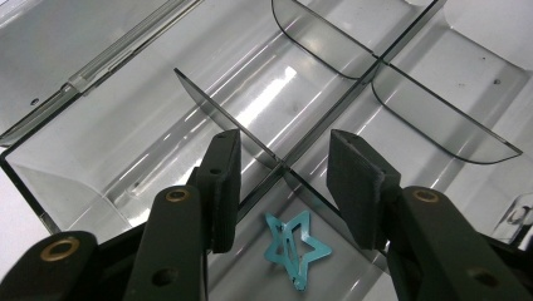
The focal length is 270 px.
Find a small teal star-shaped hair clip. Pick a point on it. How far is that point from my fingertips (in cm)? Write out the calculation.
Where the fingertips would meet: at (289, 168), depth ~ 11.4 cm
Small teal star-shaped hair clip: at (297, 266), depth ~ 10.4 cm
Forward = object depth - fingertip depth = 10.4 - 11.4 = -1.0 cm
Right of the fingertips ~ 0.2 cm
Down from the fingertips ~ 3.7 cm
Distance = sqrt(forward**2 + right**2 + down**2) = sqrt((-1.0)**2 + 0.2**2 + 3.7**2) = 3.8 cm
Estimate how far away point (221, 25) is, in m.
0.15
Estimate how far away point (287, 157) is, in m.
0.12
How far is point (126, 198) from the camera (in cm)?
12.1
